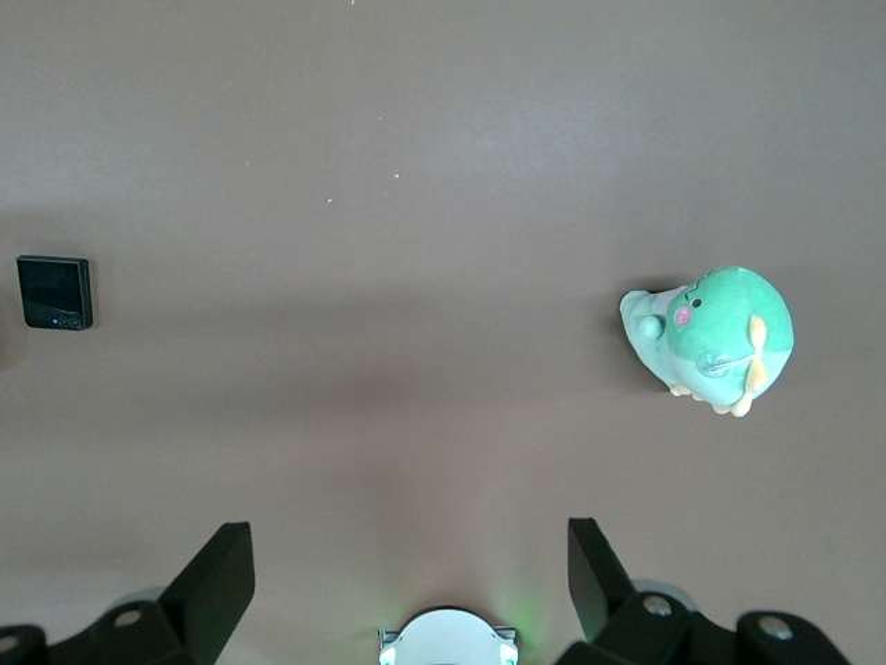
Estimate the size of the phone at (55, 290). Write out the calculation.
True size ≈ 8.6 cm
Edge pixels: (55, 256), (55, 329)
Size in pixels = 329 - 256 = 73 px
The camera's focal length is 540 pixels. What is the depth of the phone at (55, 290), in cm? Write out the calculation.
Distance from the camera = focal length × true size / size in pixels = 540 × 8.6 / 73 = 63.6 cm
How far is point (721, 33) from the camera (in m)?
0.547
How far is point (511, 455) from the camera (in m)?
0.667
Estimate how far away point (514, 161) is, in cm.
58.3
